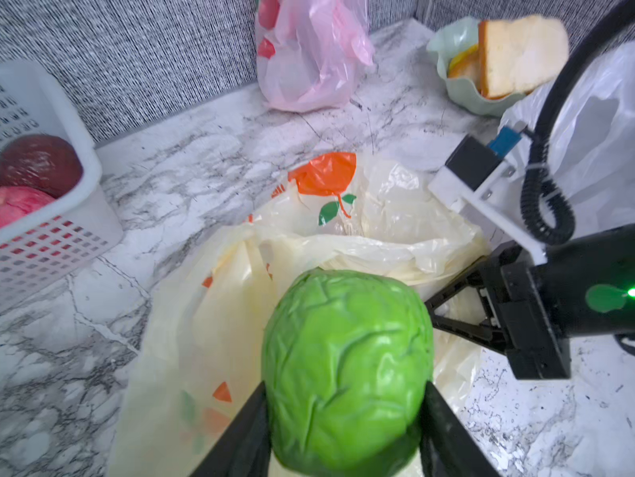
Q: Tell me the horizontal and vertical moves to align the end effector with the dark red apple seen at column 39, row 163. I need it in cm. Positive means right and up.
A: (-33.8, 2.8)
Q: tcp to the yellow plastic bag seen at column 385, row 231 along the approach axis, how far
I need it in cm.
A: 11.9
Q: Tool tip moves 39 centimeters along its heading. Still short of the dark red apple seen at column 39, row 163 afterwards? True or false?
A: false
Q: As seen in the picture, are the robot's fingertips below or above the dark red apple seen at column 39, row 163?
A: below
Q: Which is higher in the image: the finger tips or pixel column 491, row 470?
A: the finger tips
